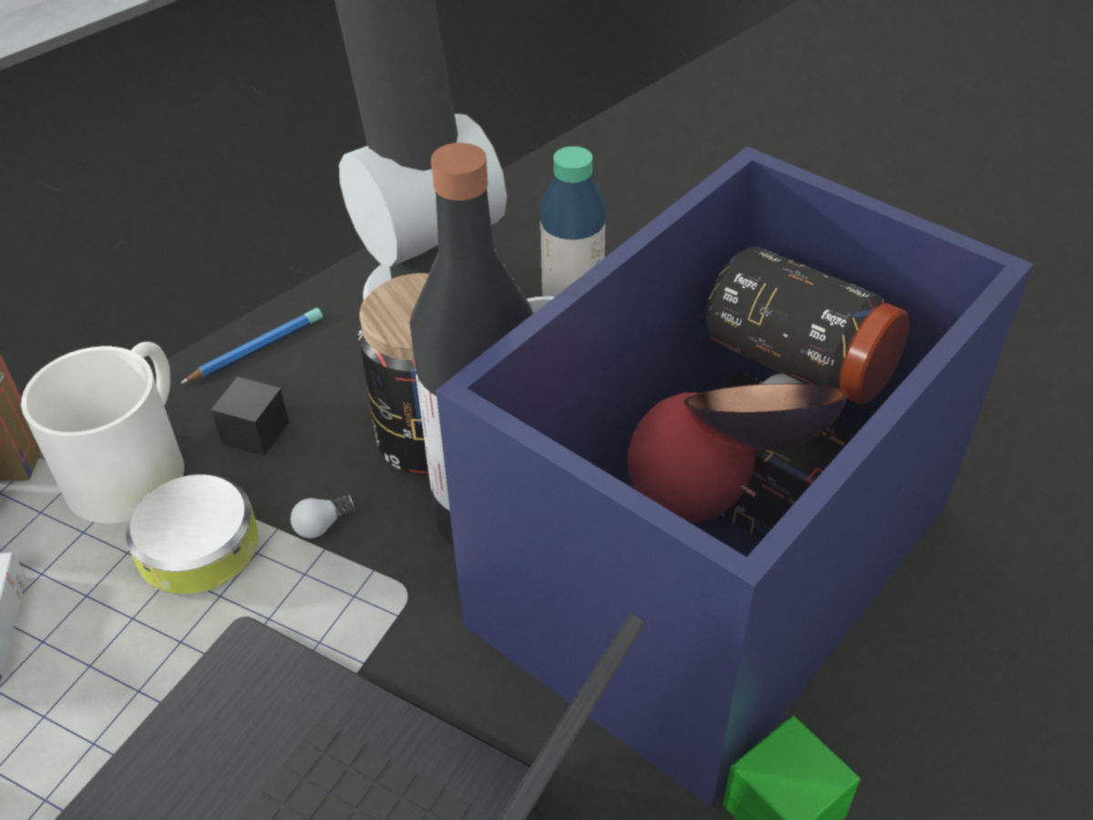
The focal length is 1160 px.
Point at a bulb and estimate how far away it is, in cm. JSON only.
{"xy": [319, 515], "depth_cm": 81.0}
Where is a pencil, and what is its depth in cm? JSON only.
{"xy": [255, 345], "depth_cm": 96.0}
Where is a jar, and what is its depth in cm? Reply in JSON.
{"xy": [806, 323], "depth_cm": 71.5}
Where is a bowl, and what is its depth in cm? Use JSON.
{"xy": [766, 423], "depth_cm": 64.4}
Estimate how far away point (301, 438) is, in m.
0.90
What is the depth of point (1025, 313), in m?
0.98
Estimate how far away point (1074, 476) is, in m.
0.86
